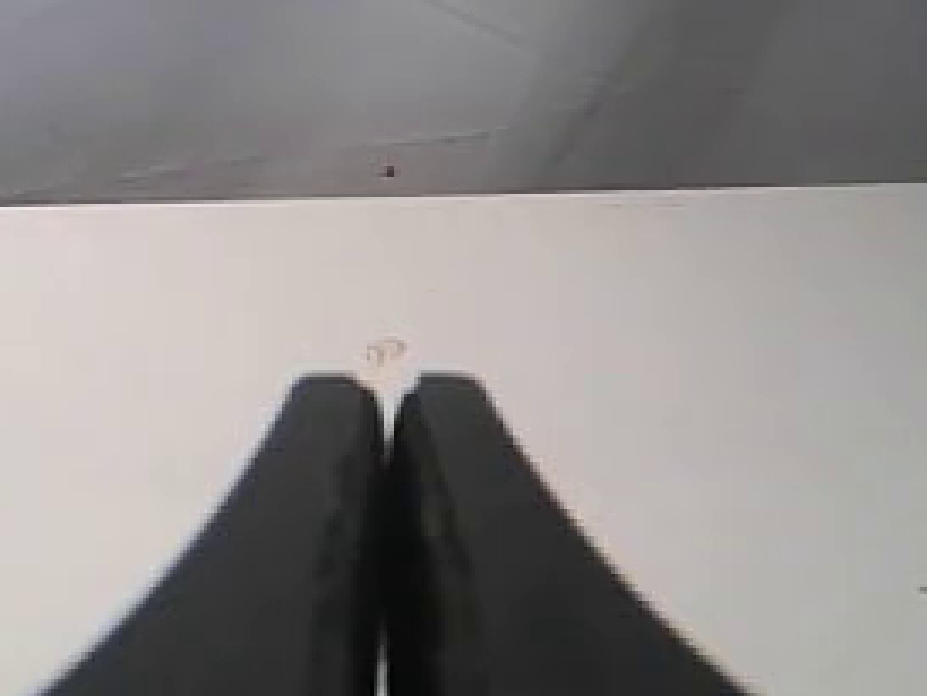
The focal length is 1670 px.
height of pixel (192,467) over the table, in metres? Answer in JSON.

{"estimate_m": 0.000}

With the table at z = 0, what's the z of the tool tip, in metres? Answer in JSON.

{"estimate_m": 0.235}

